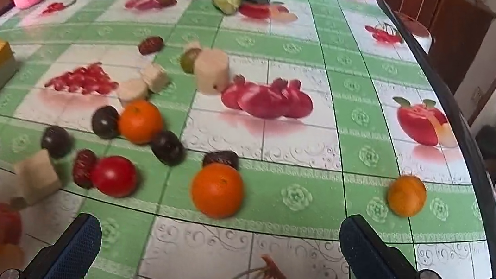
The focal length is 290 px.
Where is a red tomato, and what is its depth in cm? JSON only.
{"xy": [114, 176], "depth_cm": 17.9}
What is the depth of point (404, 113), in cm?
25.7
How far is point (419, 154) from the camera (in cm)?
22.2
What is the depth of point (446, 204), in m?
0.184
